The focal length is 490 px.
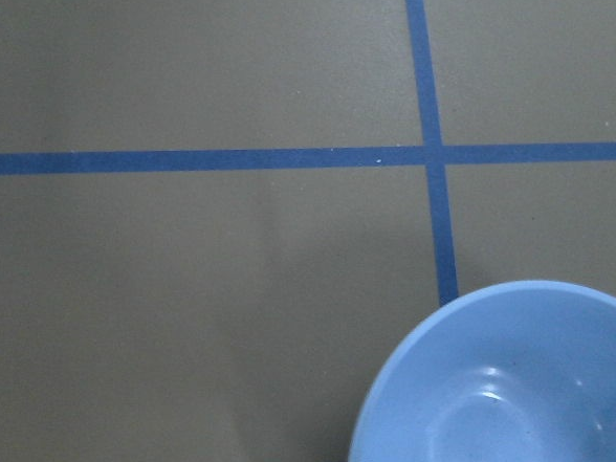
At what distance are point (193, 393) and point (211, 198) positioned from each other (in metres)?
0.086

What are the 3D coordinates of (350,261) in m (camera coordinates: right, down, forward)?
(0.020, 0.014, 0.225)

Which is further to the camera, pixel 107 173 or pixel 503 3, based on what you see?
pixel 503 3

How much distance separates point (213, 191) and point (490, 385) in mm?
148

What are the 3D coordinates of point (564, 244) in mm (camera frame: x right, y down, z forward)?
(126, 7, 238)

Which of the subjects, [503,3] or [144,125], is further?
[503,3]

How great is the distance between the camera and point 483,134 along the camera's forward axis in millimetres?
243

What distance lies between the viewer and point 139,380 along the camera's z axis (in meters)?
0.207

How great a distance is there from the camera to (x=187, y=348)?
211 millimetres

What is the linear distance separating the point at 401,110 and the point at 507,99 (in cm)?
5.7

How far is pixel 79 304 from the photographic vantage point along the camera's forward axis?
0.688ft

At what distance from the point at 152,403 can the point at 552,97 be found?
0.800 feet

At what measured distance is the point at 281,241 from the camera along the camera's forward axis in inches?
8.78

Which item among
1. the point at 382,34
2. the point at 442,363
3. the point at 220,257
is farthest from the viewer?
the point at 382,34

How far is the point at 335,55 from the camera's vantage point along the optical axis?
0.242 metres

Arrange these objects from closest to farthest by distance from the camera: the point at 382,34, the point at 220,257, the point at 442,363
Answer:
1. the point at 442,363
2. the point at 220,257
3. the point at 382,34

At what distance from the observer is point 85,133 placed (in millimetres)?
223

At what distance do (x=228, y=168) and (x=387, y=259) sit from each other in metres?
0.085

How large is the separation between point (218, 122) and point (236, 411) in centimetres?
13.1

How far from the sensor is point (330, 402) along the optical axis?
213 millimetres

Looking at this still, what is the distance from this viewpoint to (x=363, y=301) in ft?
0.729

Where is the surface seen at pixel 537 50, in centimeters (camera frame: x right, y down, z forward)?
(12.1, -9.5, 25.5)

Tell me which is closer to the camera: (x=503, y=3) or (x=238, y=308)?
(x=238, y=308)
